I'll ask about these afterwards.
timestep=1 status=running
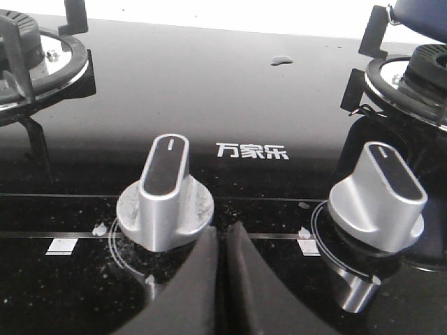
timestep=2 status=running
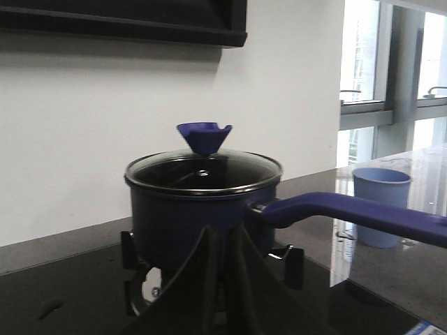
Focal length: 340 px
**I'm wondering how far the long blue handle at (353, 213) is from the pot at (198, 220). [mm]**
130 millimeters

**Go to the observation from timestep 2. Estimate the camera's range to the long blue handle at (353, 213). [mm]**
252 millimeters

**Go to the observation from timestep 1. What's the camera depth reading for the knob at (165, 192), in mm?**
129 millimeters

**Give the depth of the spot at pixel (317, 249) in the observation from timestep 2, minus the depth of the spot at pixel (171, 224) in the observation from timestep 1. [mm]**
380 millimeters

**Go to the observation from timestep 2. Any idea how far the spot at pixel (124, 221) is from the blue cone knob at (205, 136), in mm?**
317 millimeters

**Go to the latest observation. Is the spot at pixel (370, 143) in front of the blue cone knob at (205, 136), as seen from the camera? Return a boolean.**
False

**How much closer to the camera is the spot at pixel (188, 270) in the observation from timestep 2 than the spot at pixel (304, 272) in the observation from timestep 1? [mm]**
79 millimeters

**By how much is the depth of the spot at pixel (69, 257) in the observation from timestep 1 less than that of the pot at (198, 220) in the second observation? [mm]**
154 millimeters

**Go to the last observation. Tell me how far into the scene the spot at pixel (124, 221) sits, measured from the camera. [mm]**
596 millimeters

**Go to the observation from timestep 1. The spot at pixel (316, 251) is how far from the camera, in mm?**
168 millimeters

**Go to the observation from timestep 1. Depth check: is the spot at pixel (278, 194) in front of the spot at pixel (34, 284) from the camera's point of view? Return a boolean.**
False

